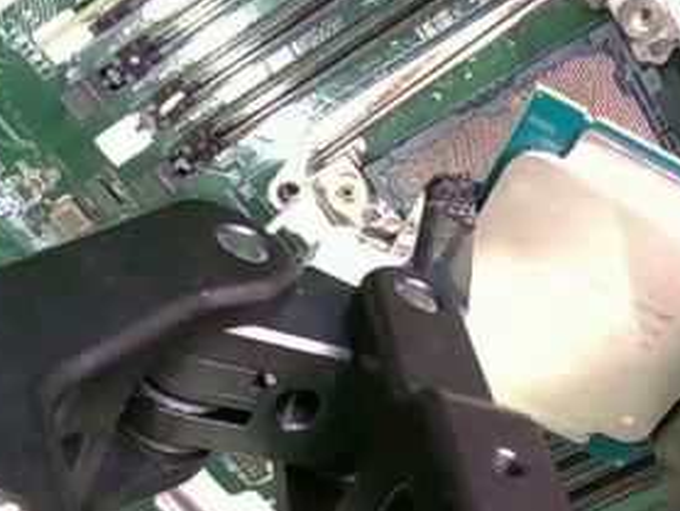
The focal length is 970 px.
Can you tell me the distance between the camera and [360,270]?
0.695ft

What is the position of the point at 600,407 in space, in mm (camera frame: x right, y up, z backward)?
(42, -25, -153)

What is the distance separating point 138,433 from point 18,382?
0.094ft

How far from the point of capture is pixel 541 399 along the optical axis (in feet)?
0.50

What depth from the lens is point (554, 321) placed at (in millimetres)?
145

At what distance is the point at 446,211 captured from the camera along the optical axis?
0.457 feet

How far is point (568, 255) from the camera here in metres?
0.14

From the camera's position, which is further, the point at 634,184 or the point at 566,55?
the point at 566,55

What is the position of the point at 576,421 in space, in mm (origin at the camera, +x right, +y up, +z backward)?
(39, -27, -155)

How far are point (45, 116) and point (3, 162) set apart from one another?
0.01 m

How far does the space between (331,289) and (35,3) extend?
11.7 cm

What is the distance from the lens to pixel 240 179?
0.22 metres

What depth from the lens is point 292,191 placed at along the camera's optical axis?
21.5cm

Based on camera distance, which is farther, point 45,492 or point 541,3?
point 541,3

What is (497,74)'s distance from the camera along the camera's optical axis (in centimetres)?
19.6

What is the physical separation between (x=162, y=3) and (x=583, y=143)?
0.10m

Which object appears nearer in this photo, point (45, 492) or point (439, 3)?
point (45, 492)
